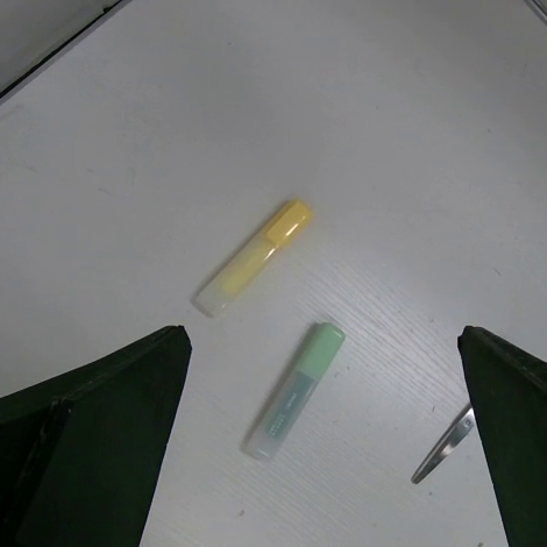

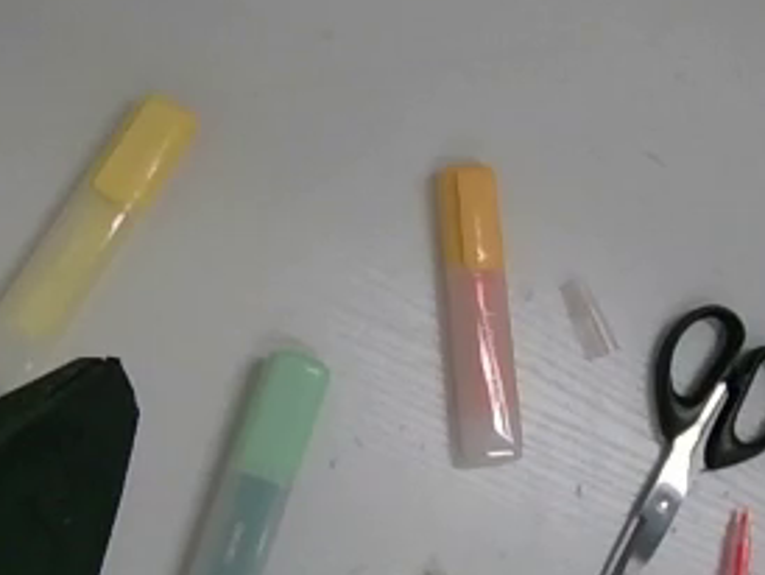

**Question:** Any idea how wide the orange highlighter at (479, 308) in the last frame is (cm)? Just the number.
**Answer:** 2.7

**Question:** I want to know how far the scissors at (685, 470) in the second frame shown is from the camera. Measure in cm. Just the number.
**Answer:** 44.1

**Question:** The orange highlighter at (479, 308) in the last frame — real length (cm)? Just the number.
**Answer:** 11.7

